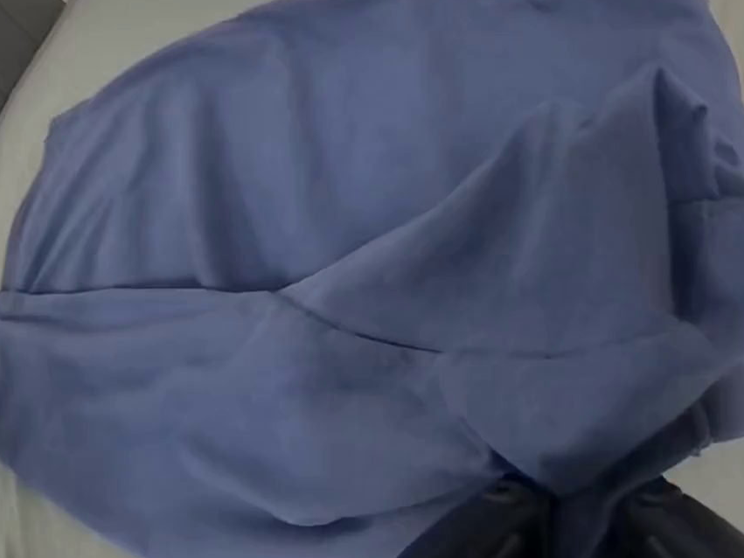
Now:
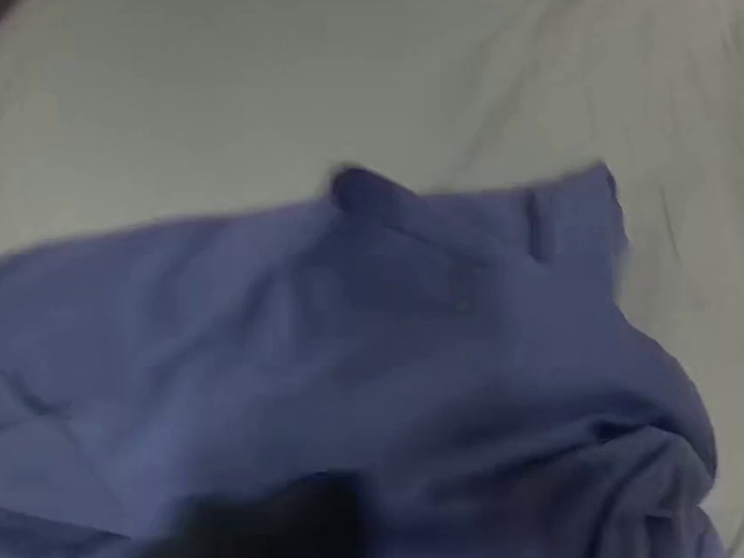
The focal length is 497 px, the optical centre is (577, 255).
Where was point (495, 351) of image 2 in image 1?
hidden
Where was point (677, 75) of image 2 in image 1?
out of view
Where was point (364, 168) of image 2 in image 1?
moved
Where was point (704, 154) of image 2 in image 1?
out of view
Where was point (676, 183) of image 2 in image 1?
out of view
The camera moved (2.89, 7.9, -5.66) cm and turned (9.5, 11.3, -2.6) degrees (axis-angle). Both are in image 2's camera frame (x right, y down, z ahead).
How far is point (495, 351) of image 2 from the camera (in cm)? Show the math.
Match in image 1: hidden, so can't triangulate
Estimated depth ≈ 19.6 cm
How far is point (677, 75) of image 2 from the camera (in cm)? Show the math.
Match in image 1: out of view, so can't triangulate
Estimated depth ≈ 27.3 cm
